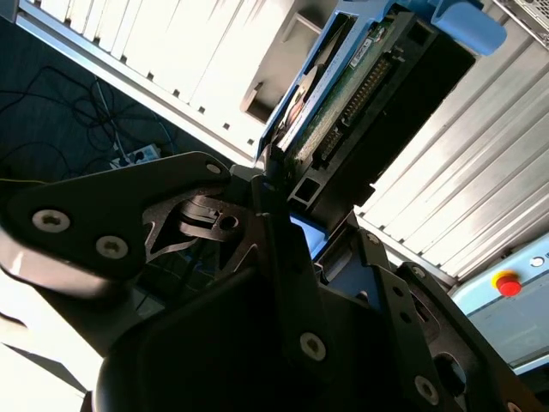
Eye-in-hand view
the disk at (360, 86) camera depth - 11 cm
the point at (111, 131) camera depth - 141 cm
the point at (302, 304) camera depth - 8 cm
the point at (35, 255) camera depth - 6 cm
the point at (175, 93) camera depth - 46 cm
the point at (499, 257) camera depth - 52 cm
